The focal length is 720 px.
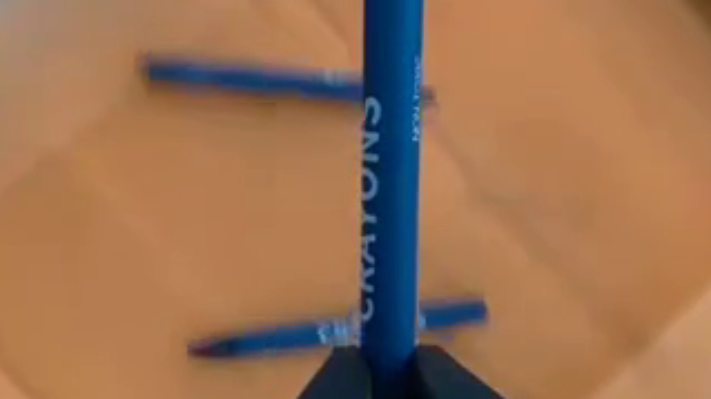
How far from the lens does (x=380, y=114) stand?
0.093m

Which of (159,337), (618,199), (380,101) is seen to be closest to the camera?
(380,101)

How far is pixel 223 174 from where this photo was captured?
0.225 meters

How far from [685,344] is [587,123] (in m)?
0.077

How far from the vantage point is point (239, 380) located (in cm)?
21.7

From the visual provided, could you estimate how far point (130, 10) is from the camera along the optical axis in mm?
230

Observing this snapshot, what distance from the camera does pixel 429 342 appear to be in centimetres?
22.4

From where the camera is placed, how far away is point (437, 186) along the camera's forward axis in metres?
0.231

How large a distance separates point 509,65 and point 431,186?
4.7 centimetres

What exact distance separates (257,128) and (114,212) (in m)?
0.051

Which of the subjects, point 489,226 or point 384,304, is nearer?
point 384,304

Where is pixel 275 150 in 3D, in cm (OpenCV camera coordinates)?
(-2.5, -1.5, 22.8)

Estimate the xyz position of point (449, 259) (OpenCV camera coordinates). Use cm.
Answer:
(2.9, 1.9, 22.8)

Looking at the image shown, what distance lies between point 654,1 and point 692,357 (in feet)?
0.384

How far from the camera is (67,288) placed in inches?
8.49

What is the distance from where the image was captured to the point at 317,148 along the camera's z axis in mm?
229

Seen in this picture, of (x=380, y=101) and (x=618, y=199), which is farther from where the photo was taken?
(x=618, y=199)
